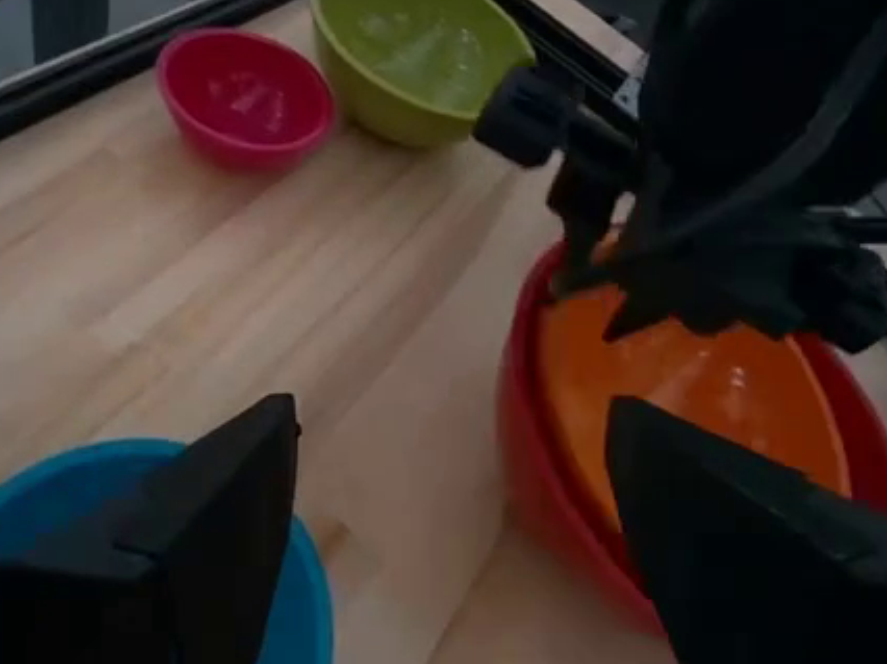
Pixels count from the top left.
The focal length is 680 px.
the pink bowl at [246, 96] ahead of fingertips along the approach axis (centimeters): 41
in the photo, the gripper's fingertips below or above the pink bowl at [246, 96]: below
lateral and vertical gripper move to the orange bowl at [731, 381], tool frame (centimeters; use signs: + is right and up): [20, -14]
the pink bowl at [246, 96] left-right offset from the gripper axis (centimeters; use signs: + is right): -13
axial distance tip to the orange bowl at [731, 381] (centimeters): 31
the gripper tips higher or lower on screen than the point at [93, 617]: higher
